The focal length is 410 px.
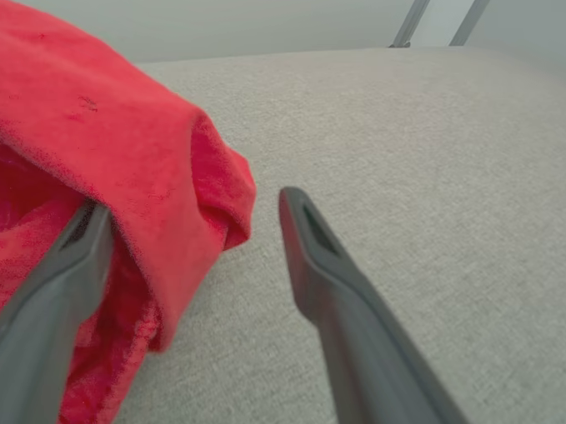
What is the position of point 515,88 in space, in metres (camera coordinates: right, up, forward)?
(0.267, 0.144, 0.514)

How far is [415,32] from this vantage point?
1.07 meters

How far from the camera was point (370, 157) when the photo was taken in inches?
12.25

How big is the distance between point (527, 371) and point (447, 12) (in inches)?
37.34

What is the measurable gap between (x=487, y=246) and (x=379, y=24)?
3.205 feet

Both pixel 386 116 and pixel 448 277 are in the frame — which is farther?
pixel 386 116

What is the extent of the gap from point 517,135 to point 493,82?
13.2cm

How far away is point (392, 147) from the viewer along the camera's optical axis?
0.33 metres

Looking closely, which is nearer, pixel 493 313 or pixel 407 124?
pixel 493 313

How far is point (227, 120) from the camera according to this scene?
0.983 feet

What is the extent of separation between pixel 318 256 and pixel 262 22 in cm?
81.5

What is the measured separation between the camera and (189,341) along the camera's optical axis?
0.559 ft

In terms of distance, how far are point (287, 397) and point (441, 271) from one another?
11.9 cm

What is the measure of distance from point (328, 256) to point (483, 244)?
216 millimetres

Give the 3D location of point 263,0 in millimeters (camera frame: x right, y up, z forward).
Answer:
(-34, 407, 760)

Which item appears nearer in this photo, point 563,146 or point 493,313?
point 493,313

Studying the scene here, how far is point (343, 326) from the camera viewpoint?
75 mm

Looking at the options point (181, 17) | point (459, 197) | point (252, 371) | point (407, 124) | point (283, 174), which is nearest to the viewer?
point (252, 371)

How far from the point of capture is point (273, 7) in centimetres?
79.0

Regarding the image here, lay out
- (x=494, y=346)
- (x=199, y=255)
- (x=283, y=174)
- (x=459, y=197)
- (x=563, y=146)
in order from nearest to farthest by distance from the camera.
(x=199, y=255), (x=494, y=346), (x=283, y=174), (x=459, y=197), (x=563, y=146)

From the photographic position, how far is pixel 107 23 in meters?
0.57

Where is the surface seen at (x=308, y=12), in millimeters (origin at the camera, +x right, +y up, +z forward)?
(55, 432, 870)

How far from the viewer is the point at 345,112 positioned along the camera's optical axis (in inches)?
14.00
